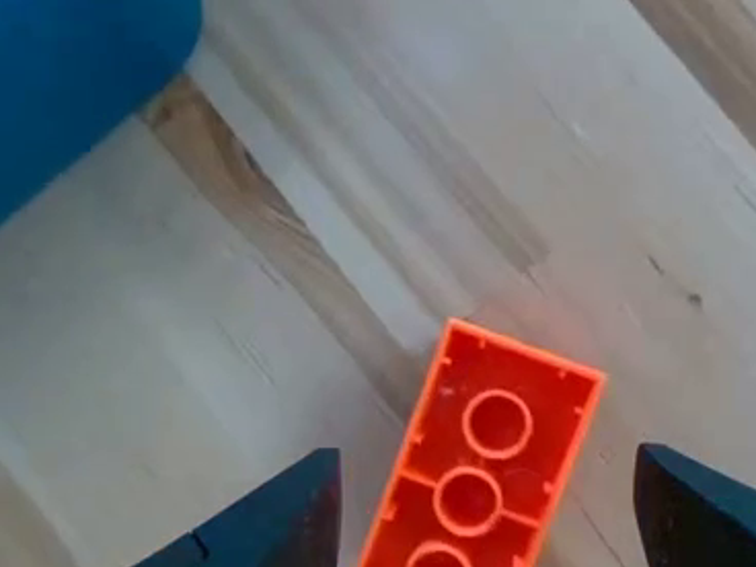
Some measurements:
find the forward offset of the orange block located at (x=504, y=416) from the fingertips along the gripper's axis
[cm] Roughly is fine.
2 cm
